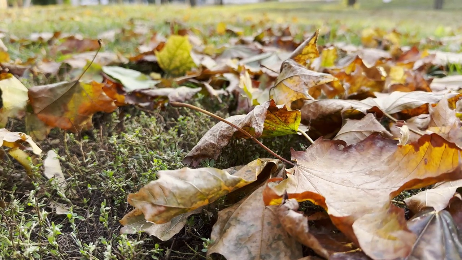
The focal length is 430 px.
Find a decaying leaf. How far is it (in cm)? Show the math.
Position in the image: (192, 188)
Opposite edges: (134, 206), (278, 162)
Apparent size = √((278 - 134)² + (206 - 162)²) = 151 px
True size ≈ 7.9 cm
Depth = focal length · true size / apparent size = 430 · 7.9 / 151 = 22.5 cm
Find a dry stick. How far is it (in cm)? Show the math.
Position in the image: (232, 125)
Opposite edges: (170, 102), (295, 164)
Apparent size = √((295 - 170)² + (164 - 102)²) = 140 px
True size ≈ 8.7 cm
Depth = focal length · true size / apparent size = 430 · 8.7 / 140 = 26.7 cm
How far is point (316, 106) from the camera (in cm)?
31.8
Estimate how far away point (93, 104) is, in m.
0.33
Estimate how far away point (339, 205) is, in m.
0.22
